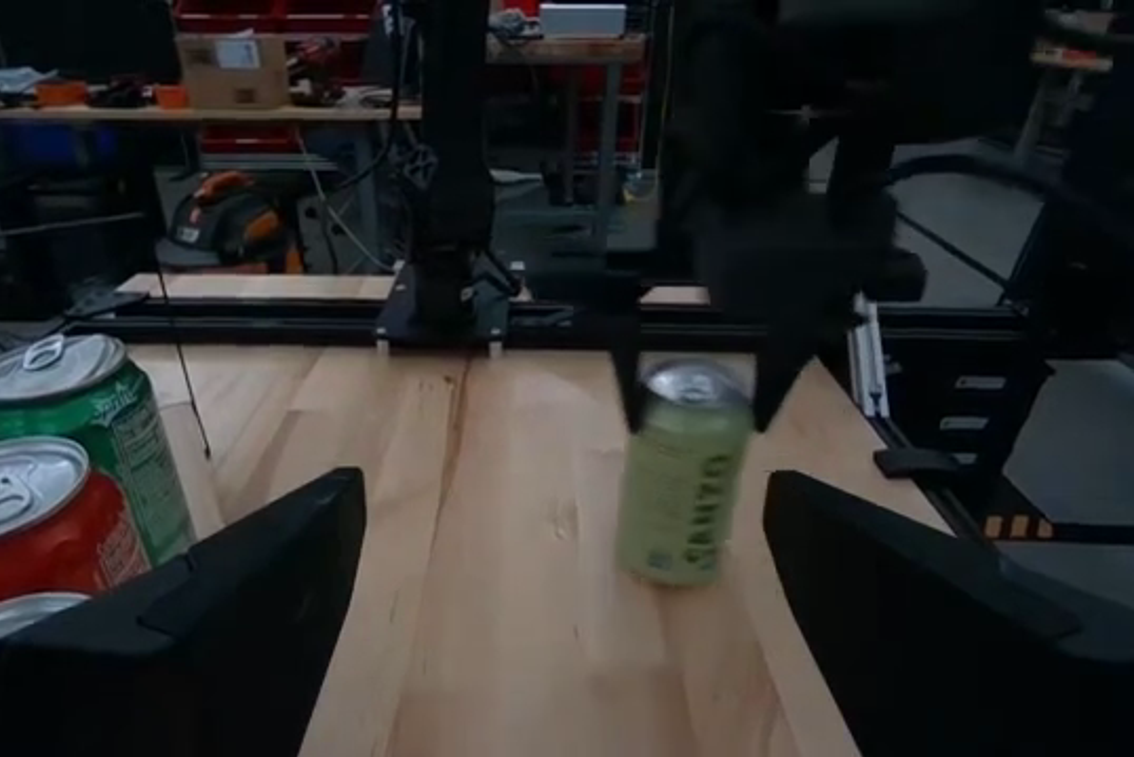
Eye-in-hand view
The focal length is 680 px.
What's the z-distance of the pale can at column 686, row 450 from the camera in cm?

35.0 centimeters

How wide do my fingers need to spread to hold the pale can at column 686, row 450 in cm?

5.9 centimeters

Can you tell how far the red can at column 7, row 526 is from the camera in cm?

19.7 centimeters

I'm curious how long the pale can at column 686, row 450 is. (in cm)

12.9 centimeters

